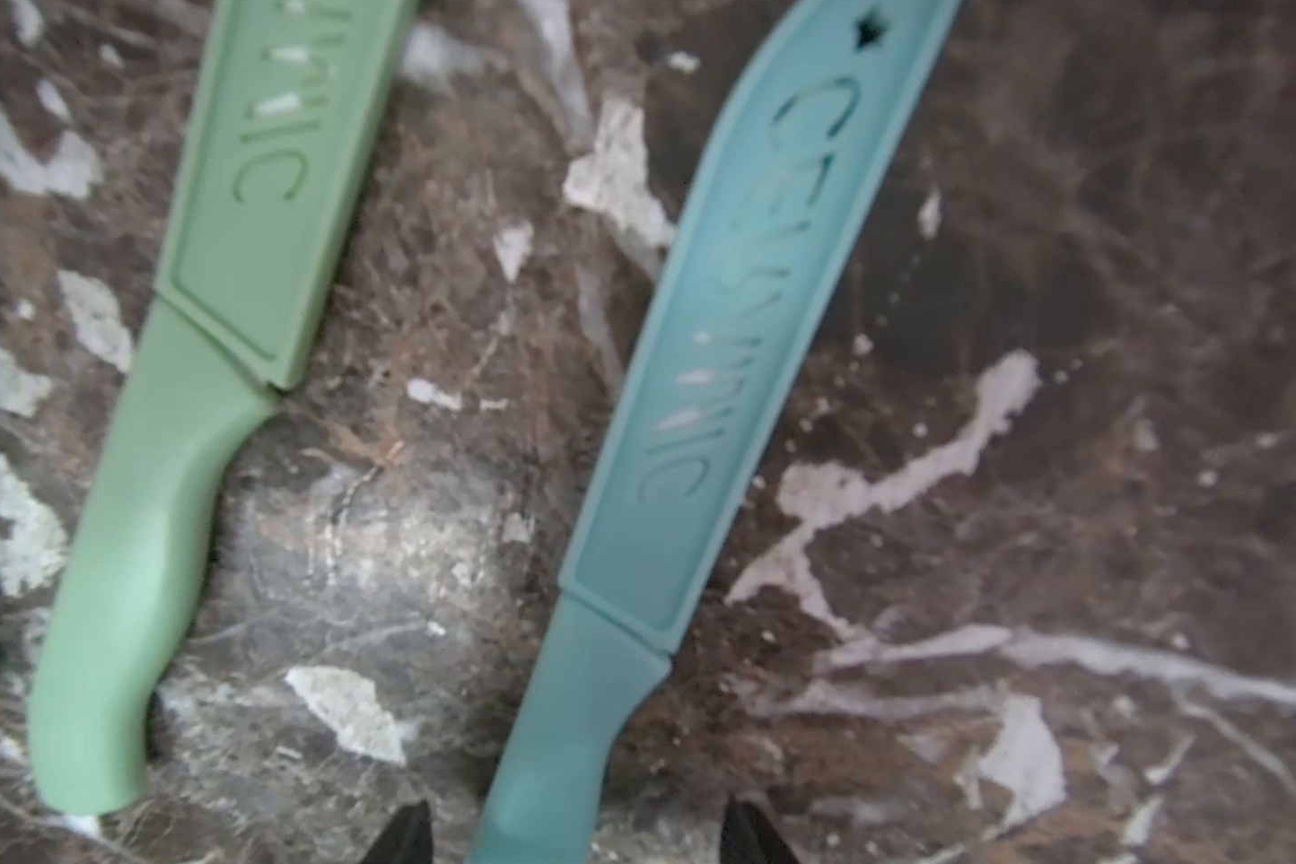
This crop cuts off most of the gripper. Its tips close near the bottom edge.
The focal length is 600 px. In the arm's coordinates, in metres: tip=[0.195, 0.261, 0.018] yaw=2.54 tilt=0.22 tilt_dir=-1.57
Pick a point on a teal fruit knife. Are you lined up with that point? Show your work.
Teal fruit knife: pixel (826, 94)
Going straight down, the gripper lands at: (575, 840)
Offset right in the image ≈ 0.027 m
Offset up in the image ≈ 0.096 m
Image right, in the arm's axes = (cos(yaw), sin(yaw)) = (cos(2.54), sin(2.54)) = (-0.824, 0.566)
Image up, in the arm's axes = (-sin(yaw), cos(yaw)) = (-0.566, -0.824)
Move = offset right · image right + offset up · image up = 0.027 · (-0.824, 0.566) + 0.096 · (-0.566, -0.824) = (-0.077, -0.064) m
New position = tip + move = (0.195, 0.261) + (-0.077, -0.064) = (0.118, 0.197) m
Length of the move = √((-0.077)² + (-0.064)²) = 0.100 m
Lined up (within 0.02 m)? 0.100 ≥ 0.02, so no
